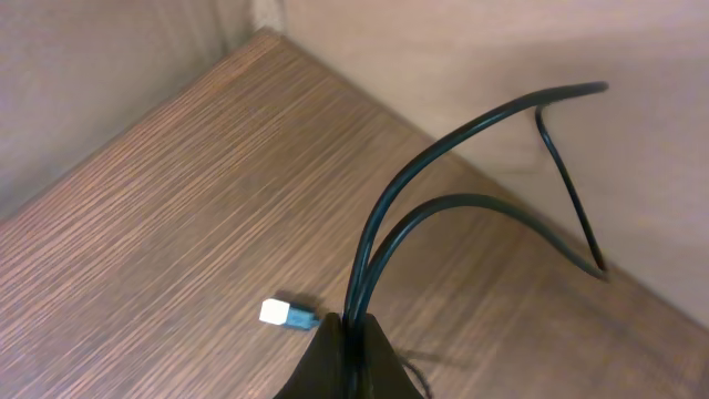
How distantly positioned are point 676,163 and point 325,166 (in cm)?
19.4

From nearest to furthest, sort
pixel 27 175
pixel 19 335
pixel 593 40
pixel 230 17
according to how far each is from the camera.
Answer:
pixel 593 40 < pixel 19 335 < pixel 27 175 < pixel 230 17

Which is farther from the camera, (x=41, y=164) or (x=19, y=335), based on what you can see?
(x=41, y=164)

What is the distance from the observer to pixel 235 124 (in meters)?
0.27

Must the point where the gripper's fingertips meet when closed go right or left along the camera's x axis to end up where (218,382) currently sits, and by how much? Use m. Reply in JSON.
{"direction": "left", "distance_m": 0.073}

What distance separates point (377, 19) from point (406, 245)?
0.15m

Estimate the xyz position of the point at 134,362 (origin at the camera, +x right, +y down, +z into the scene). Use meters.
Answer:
(-0.121, 0.092, 0.200)

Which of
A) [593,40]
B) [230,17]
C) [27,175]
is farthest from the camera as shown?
[230,17]

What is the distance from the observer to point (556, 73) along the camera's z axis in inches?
6.88

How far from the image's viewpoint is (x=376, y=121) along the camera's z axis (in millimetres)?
276

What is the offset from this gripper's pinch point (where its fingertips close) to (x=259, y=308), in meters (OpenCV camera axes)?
(-0.055, 0.032, 0.121)

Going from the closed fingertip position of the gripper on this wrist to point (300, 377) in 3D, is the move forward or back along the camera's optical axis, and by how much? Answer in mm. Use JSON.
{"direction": "back", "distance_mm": 34}

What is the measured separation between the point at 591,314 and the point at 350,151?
0.19 metres

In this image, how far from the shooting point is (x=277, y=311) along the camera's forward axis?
0.21m

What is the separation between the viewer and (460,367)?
8.25 inches

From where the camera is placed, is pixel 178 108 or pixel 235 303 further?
pixel 178 108

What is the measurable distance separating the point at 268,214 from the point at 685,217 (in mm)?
233

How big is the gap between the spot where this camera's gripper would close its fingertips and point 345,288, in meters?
0.13

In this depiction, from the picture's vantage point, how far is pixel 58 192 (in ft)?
0.78

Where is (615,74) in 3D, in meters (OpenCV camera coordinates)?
(0.117, -0.055, 0.158)

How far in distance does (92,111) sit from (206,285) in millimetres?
144

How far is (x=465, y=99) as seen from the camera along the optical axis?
0.733 feet

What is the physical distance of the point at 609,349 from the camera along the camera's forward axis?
0.718 feet

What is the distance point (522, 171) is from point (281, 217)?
0.16 meters

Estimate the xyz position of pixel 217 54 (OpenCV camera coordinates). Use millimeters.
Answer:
(-110, -119, 296)

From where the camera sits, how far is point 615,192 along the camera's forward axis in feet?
0.65

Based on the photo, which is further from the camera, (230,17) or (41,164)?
(230,17)
